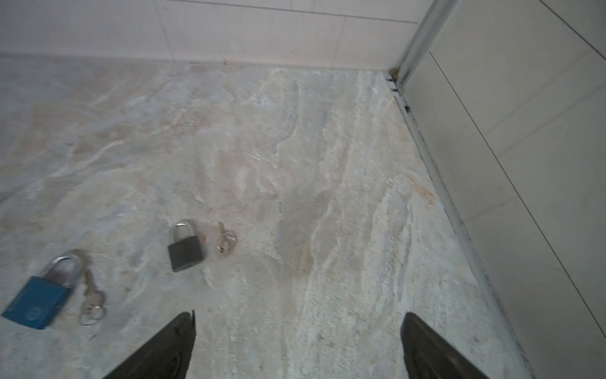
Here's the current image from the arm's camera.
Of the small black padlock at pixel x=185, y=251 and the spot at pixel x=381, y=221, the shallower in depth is the small black padlock at pixel x=185, y=251.
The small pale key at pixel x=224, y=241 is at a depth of 25 cm.
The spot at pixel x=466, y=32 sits 34 cm from the camera.
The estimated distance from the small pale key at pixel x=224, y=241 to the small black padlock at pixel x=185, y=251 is 4 cm.
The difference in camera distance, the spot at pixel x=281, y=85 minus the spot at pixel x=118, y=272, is 16 cm.
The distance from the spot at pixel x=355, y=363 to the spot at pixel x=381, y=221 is 16 cm.
